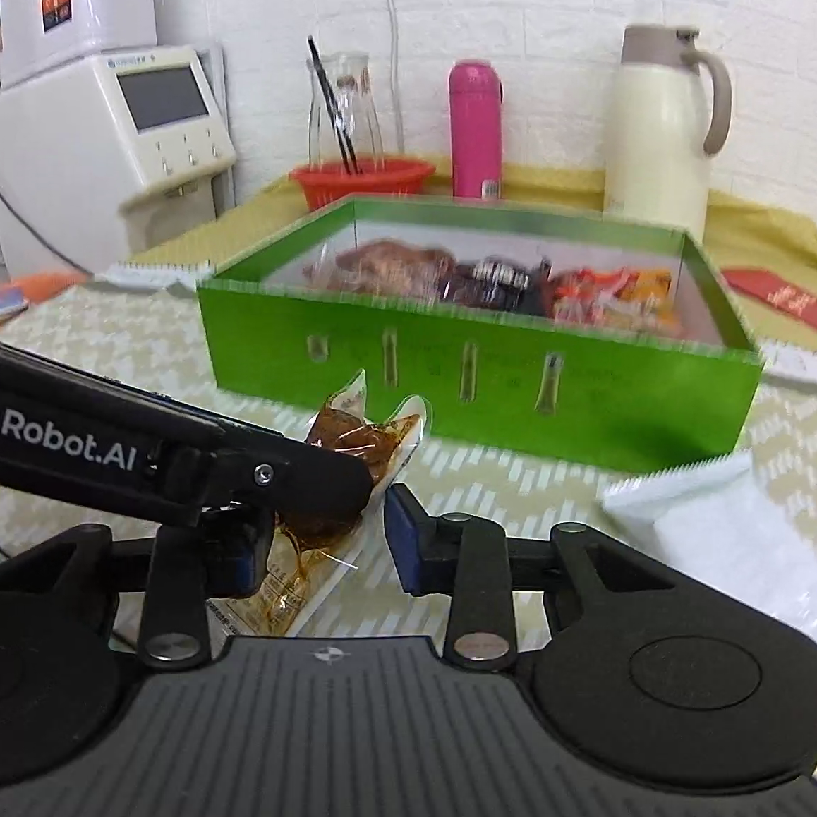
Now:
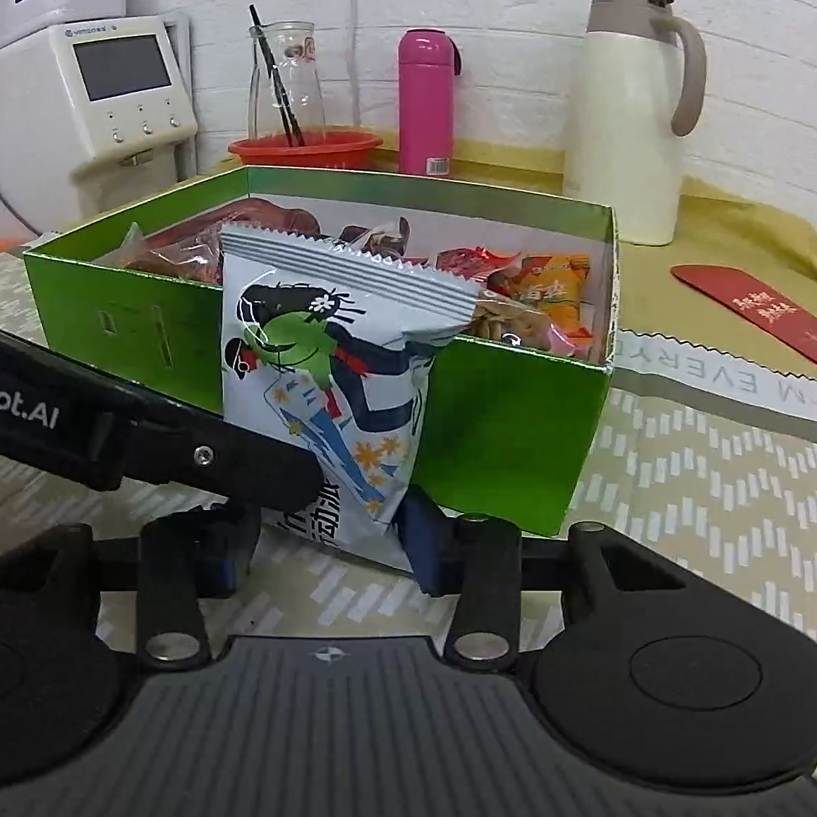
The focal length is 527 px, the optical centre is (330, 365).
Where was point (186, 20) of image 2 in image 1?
[219, 49]
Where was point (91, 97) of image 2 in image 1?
[138, 129]
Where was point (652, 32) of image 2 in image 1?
[682, 64]
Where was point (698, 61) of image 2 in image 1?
[725, 90]
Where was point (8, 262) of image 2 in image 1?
[86, 295]
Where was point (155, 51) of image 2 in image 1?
[191, 80]
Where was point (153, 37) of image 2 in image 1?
[188, 67]
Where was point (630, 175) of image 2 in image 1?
[669, 192]
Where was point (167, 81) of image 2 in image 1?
[205, 110]
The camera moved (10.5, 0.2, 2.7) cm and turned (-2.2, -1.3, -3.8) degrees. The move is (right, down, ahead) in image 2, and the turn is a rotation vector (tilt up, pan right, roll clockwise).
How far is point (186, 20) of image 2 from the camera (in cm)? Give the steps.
Match in image 1: (219, 49)
Lens distortion: too large to triangulate
Depth ≈ 70.1 cm
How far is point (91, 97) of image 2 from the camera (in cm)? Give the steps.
Match in image 1: (138, 129)
Lens distortion: too large to triangulate
Depth ≈ 61.0 cm
